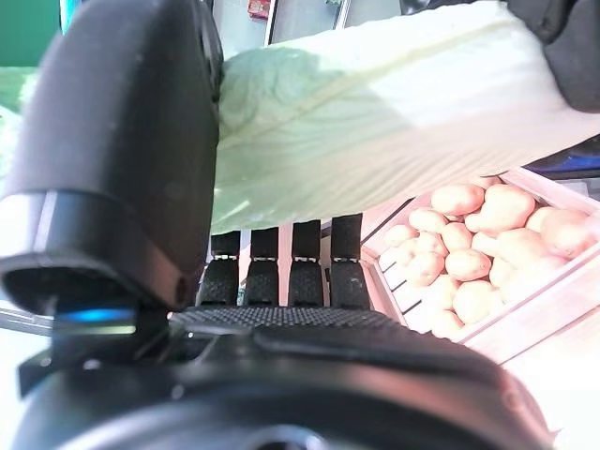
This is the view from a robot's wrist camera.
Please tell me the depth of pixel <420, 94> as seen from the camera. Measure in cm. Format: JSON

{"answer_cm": 9.7}

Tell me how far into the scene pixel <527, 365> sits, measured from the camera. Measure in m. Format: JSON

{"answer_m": 0.382}

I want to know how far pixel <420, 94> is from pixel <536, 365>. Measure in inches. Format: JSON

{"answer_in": 18.9}

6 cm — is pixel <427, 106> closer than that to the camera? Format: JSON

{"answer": false}

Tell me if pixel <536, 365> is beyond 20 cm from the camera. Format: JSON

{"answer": true}

